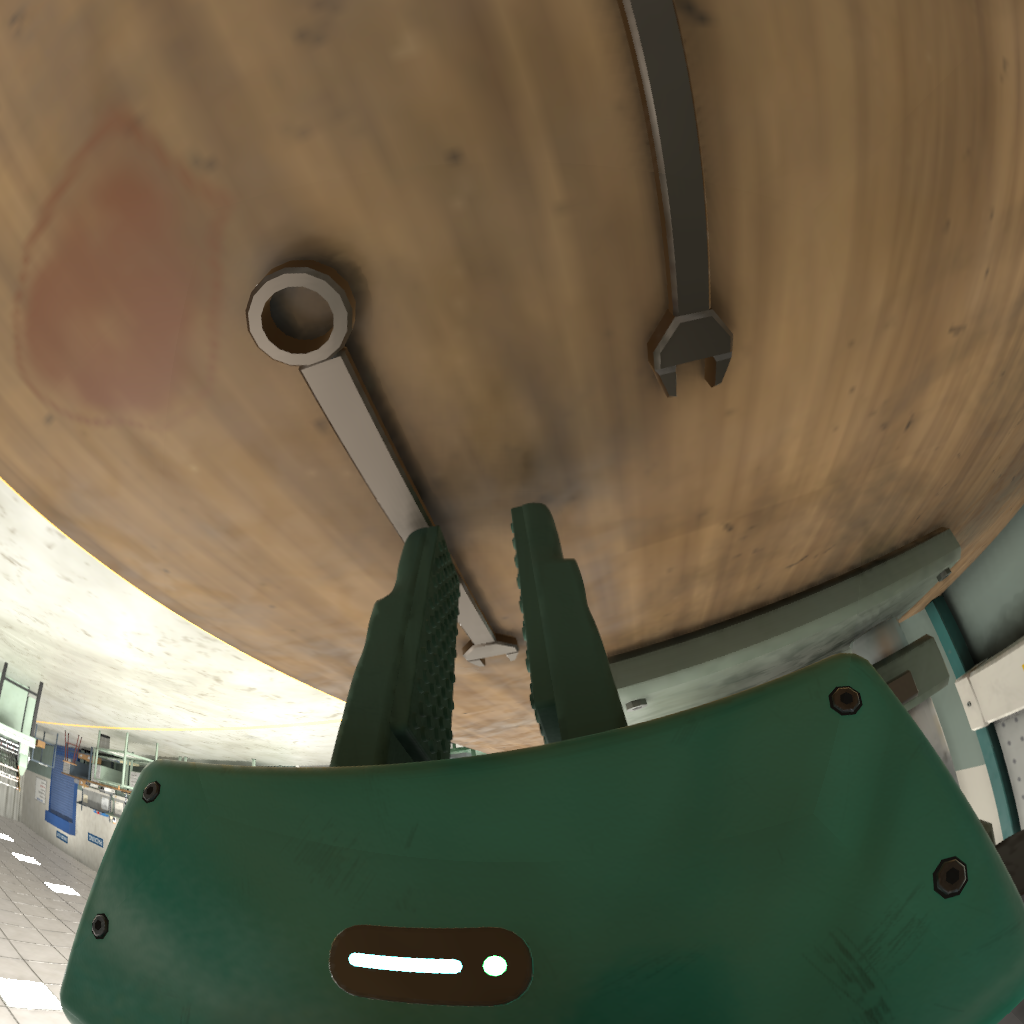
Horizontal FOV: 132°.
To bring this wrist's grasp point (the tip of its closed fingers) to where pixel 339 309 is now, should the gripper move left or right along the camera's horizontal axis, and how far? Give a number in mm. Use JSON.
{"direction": "left", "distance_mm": 23}

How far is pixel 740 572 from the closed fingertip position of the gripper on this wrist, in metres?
0.138

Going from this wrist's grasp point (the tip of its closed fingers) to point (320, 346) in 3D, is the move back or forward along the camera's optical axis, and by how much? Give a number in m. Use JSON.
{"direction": "back", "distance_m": 0.067}

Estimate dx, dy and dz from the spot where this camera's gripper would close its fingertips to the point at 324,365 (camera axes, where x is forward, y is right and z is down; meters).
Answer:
(-0.063, -0.029, -0.034)

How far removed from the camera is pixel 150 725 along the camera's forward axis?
11.959 feet

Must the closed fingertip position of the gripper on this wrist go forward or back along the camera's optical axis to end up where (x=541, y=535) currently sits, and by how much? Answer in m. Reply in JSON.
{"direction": "back", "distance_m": 0.037}

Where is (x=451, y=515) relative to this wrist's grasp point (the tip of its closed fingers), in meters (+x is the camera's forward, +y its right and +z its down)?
(-0.012, -0.009, -0.003)

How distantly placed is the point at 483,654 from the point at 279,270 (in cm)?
18.7

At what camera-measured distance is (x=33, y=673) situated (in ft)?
7.849

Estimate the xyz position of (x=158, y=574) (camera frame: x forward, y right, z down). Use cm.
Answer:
(13.5, -13.8, 2.4)

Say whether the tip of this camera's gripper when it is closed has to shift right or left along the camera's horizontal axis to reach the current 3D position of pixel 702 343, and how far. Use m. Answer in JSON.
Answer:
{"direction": "right", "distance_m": 0.053}

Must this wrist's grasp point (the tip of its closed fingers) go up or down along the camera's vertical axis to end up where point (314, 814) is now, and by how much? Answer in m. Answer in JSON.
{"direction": "down", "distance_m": 0.031}

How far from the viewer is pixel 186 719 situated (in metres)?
3.346

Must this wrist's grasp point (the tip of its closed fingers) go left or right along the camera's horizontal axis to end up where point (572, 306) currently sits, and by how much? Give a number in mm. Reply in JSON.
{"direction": "right", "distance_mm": 22}

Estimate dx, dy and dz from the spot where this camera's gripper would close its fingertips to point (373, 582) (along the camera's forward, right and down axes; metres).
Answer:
(0.011, -0.042, 0.022)

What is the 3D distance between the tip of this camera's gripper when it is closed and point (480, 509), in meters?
0.013

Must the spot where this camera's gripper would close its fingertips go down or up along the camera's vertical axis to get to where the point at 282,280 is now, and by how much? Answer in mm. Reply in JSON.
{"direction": "up", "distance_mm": 46}

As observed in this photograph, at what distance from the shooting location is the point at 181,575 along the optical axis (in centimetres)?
13.7
